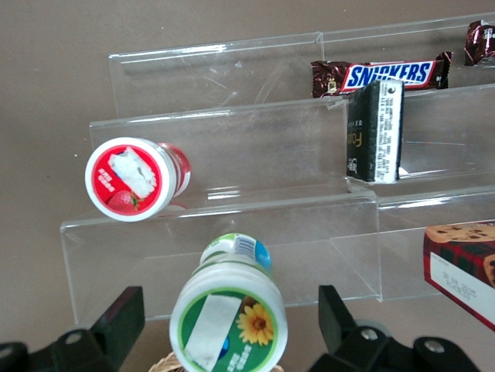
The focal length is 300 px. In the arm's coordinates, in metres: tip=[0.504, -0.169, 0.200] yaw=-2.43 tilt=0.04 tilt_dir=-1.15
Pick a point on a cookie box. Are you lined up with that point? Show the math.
Cookie box: pixel (459, 251)
Spot straight below the gripper: (232, 288)
Gap right in the image: about 0.134 m
Gap up in the image: about 0.010 m
Image right, in the arm's axes = (cos(yaw), sin(yaw)) = (cos(-2.43), sin(-2.43)) = (-0.757, -0.653)
Image up, in the arm's axes = (-sin(yaw), cos(yaw)) = (0.653, -0.757)
Move = gap right * image right + gap up * image up = 0.134 * (-0.757, -0.653) + 0.010 * (0.653, -0.757) = (-0.095, -0.095) m
Target = tip + move = (0.504, -0.169) + (-0.095, -0.095) = (0.409, -0.264) m
Length of the move = sqrt((-0.095)^2 + (-0.095)^2) = 0.134 m
Lined up (within 0.02 m)? 0.134 >= 0.02, so no
